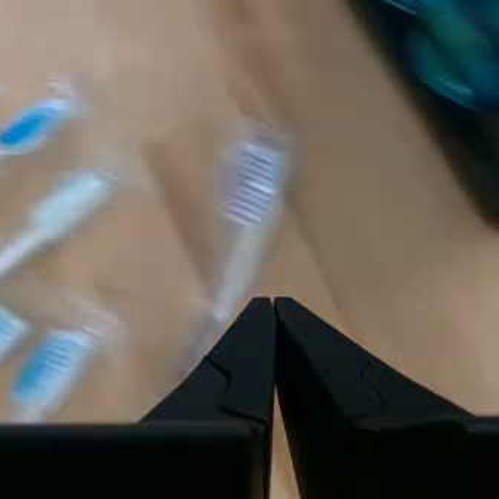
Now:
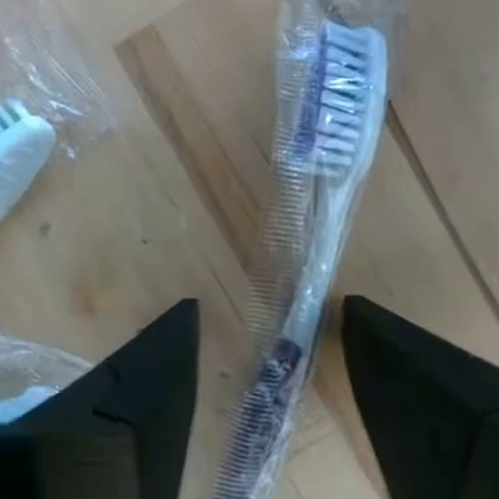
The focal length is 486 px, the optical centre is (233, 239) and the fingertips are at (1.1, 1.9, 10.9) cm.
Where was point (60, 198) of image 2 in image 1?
[105, 224]
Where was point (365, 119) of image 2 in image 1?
[271, 199]
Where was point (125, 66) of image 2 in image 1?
[145, 163]
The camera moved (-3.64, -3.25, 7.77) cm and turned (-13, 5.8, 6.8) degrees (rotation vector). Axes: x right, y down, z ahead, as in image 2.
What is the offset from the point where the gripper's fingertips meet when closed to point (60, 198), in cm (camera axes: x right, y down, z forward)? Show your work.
Same point in image 1: (105, 224)
Lens distortion: small
Without the rotation = (105, 224) rotated by (13, -5.8, -6.8) degrees = (38, 128)
Shift in y = 128 - 198 = -70 px
Pixels from centre = 128 - 239 = -111 px
Depth = (focal length × move down - pixels from centre × move ahead) / shift = (486 × (-3.25) - (-111) × 7.77) / (-70) = (-1579.5 - (-862.47)) / (-70) = -717.03 / (-70) = 10.2 cm
Right of the camera = (x - centre x) × depth / focal length = (60 - 233) × 10.2 / 486 = -3.6 cm
Down from the camera = (y - centre y) × depth / focal length = (198 - 239) × 10.2 / 486 = -0.9 cm
From the fingertips = (right, down, depth) - fingertips = (-3.6, -0.9, 10.2) - (1.1, 1.9, 10.9) = (-4.7, -2.8, -0.7) cm
Between the fingers? no
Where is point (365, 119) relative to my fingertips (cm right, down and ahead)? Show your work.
Same point in image 1: (271, 199)
Lens distortion: small
Without the rotation = (271, 199) rotated by (13, -5.8, -6.8) degrees = (210, 83)
Shift in x = 210 - 365 = -155 px
Pixels from centre = 210 - 233 = -23 px
Depth = (focal length × move right - pixels from centre × move ahead) / shift = (486 × (-3.64) - (-23) × 7.77) / (-155) = (-1769.04 - (-178.71)) / (-155) = -1590.33 / (-155) = 10.3 cm
Right of the camera = (x - centre x) × depth / focal length = (365 - 233) × 10.3 / 486 = 2.8 cm
Down from the camera = (y - centre y) × depth / focal length = (119 - 239) × 10.3 / 486 = -2.5 cm
From the fingertips = (right, down, depth) - fingertips = (2.8, -2.5, 10.3) - (1.1, 1.9, 10.9) = (1.7, -4.4, -0.6) cm
Between the fingers? no
